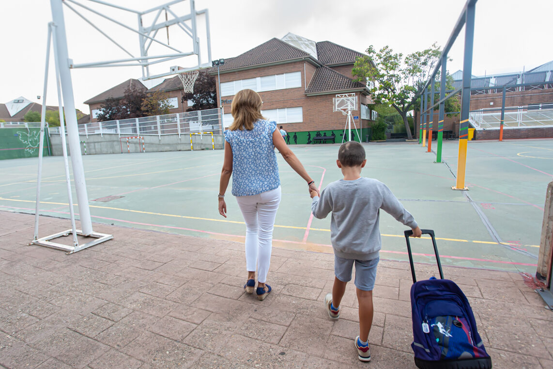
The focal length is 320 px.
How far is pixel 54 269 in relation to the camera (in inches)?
140

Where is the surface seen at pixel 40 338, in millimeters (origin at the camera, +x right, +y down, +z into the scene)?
(-1759, 1146, 2334)

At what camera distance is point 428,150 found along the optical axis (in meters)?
15.4

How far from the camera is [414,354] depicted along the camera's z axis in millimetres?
2015

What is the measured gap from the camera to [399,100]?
2783 centimetres

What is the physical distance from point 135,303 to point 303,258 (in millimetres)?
1777

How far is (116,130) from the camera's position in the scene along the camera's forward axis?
96.9 feet

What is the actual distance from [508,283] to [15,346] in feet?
13.1

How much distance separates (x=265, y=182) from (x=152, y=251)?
86.0 inches

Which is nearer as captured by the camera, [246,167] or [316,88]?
[246,167]

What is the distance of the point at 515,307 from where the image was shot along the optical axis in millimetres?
2534

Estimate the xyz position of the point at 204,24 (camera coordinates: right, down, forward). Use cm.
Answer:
(-170, -373, 743)

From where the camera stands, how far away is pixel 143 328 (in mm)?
2418

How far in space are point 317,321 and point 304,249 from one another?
1.51 meters

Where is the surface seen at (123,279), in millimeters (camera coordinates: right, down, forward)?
(-1579, 979, 3259)

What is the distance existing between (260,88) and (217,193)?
23324mm

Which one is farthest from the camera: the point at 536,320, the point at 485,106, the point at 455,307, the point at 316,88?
the point at 485,106

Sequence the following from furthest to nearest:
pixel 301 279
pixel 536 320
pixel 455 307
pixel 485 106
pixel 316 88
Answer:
1. pixel 485 106
2. pixel 316 88
3. pixel 301 279
4. pixel 536 320
5. pixel 455 307

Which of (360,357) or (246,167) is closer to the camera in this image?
(360,357)

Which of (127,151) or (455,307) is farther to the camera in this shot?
(127,151)

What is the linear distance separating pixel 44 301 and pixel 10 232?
3083 millimetres

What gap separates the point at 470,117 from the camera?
28347mm

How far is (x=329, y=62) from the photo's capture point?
3149 centimetres
